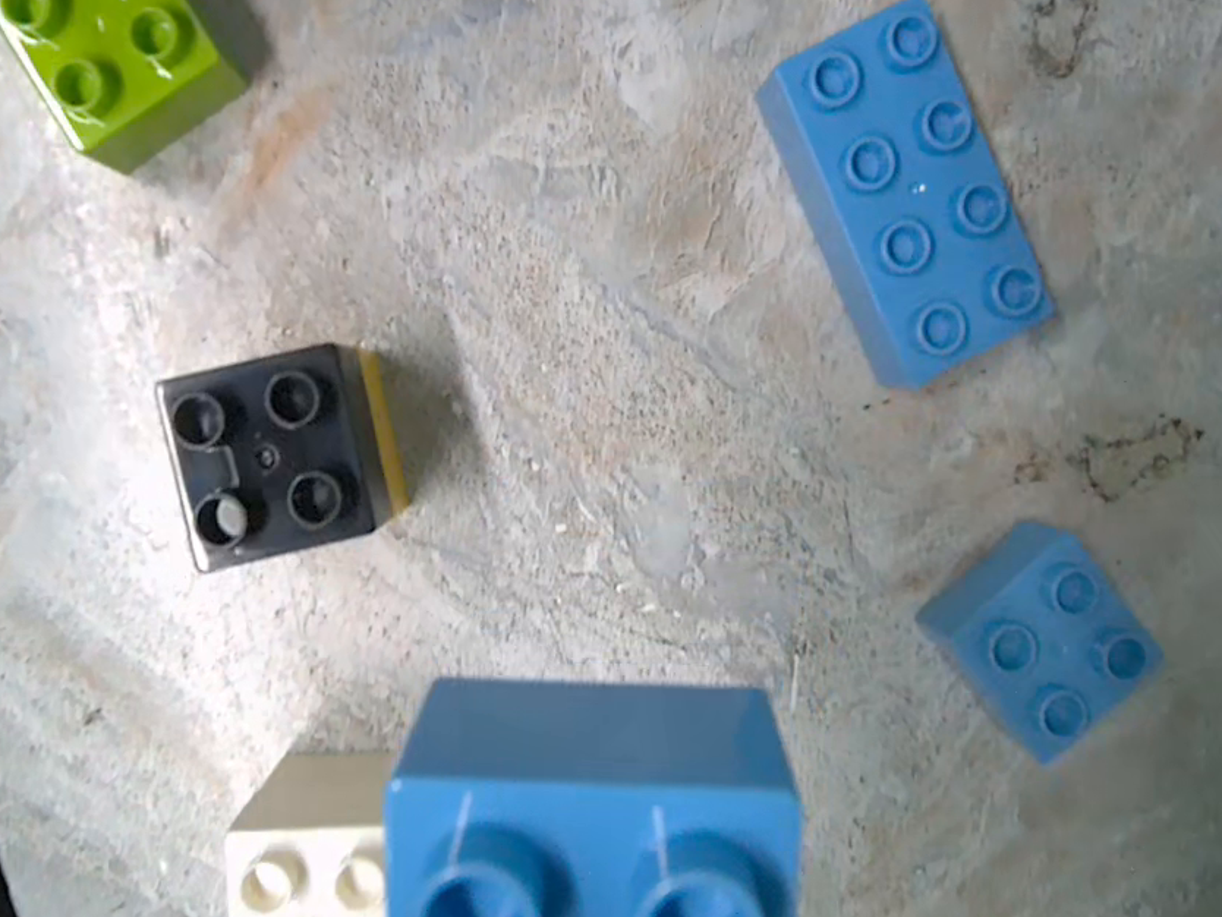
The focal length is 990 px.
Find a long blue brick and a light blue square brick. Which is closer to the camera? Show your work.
Long blue brick: at (588, 809), depth ~ 8.2 cm
Light blue square brick: at (1036, 626), depth ~ 19.6 cm
Depths: 8.2 < 19.6
Answer: long blue brick
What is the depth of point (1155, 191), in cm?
20.8
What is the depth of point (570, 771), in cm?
8.4
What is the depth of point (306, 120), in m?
0.200
